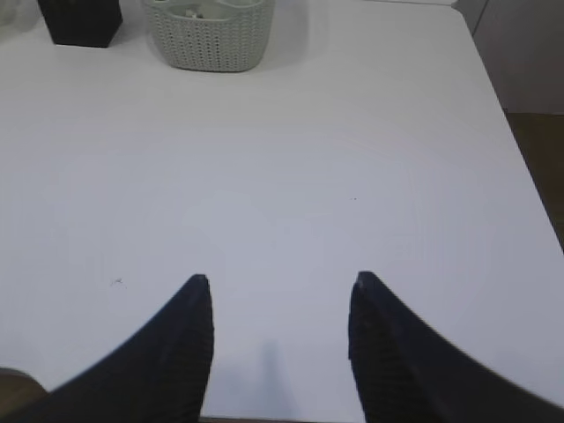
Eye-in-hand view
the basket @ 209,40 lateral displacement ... 2.8 inches to the left
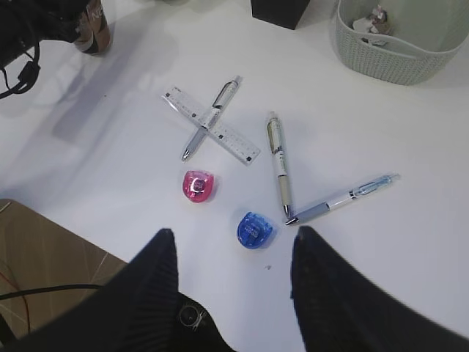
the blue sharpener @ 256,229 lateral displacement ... 1.3 inches to the right
